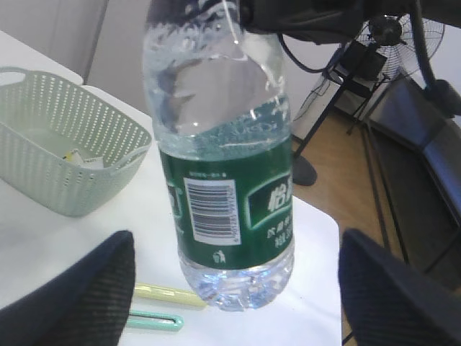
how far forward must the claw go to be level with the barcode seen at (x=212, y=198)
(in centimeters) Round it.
4 centimeters
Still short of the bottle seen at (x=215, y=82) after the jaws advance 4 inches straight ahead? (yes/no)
no
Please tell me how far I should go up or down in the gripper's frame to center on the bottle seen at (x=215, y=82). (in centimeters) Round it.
up 5 centimeters
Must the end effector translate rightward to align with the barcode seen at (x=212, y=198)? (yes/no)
no
